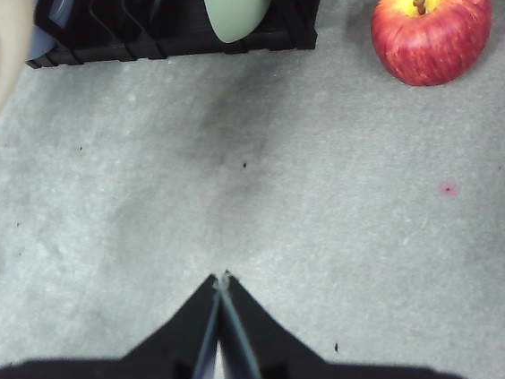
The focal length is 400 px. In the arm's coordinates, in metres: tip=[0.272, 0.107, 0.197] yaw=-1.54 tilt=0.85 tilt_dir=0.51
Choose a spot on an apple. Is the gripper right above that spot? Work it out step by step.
Apple: pixel (430, 35)
Spot straight below the gripper: (345, 323)
Offset right in the picture ≈ 0.082 m
Offset up in the picture ≈ 0.164 m
Picture right, in the arm's axes = (cos(yaw), sin(yaw)) = (cos(-1.54), sin(-1.54)) = (0.031, -1.000)
Picture up, in the arm's axes = (-sin(yaw), cos(yaw)) = (1.000, 0.031)
Move = offset right × picture right + offset up × picture up = 0.082 × (0.031, -1.000) + 0.164 × (1.000, 0.031) = (0.167, -0.077) m
New position = tip + move = (0.272, 0.107) + (0.167, -0.077) = (0.439, 0.030) m
Length of the move = √(0.167² + (-0.077)²) = 0.184 m
Lined up (within 0.02 m)? 0.184 ≥ 0.02, so no
